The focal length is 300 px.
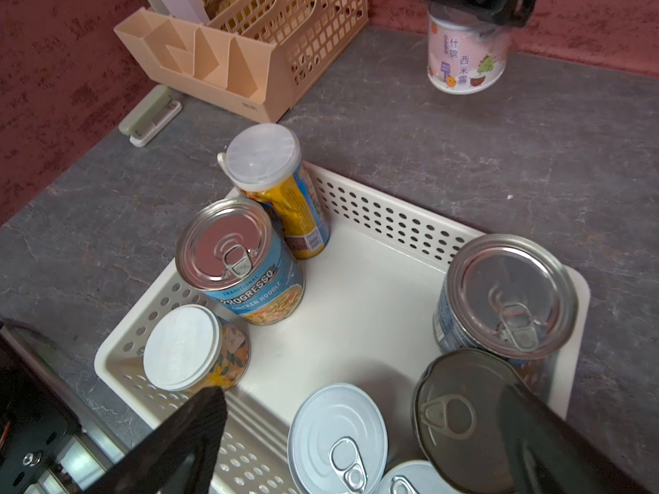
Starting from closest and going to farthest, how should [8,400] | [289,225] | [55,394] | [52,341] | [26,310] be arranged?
1. [289,225]
2. [8,400]
3. [55,394]
4. [52,341]
5. [26,310]

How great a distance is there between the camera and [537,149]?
0.37 meters

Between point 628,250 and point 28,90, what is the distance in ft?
2.86

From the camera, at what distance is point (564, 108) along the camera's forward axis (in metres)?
0.40

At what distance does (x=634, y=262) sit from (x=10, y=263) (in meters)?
0.80

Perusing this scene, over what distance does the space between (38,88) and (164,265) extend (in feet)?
1.27

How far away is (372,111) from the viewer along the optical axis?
1.532 ft

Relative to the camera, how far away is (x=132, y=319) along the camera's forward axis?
0.29 m

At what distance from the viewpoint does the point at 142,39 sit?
0.51 m

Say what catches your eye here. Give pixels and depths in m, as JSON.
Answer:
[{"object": "table", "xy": [624, 207], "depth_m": 0.316}]

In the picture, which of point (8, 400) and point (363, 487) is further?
point (8, 400)

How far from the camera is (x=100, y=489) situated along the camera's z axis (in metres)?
0.07

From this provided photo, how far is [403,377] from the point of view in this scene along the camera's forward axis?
29.0 cm

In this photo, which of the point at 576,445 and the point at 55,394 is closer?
the point at 576,445

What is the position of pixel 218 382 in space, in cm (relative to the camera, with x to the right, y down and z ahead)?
(-10.2, 11.7, 29.1)

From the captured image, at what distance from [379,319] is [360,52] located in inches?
18.68

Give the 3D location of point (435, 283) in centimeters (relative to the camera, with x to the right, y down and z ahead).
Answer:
(11.9, 3.8, 32.2)

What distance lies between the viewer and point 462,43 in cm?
25.9
